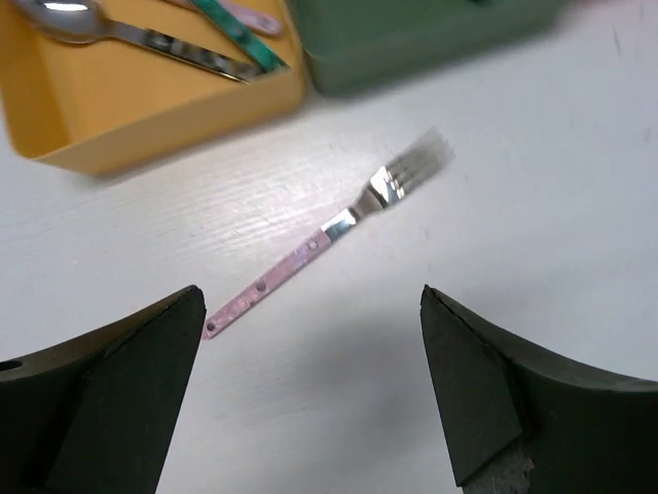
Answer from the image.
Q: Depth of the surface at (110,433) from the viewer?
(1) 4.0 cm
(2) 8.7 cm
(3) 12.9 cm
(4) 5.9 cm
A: (2)
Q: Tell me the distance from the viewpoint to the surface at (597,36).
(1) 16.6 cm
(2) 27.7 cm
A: (2)
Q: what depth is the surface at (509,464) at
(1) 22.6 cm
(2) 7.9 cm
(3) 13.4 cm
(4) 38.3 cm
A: (2)
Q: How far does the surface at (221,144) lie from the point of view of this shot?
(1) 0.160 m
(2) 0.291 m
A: (2)
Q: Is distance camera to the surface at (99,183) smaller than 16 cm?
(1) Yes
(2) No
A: (2)
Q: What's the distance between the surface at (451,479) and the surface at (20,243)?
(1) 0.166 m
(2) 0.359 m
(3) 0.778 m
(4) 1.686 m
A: (2)
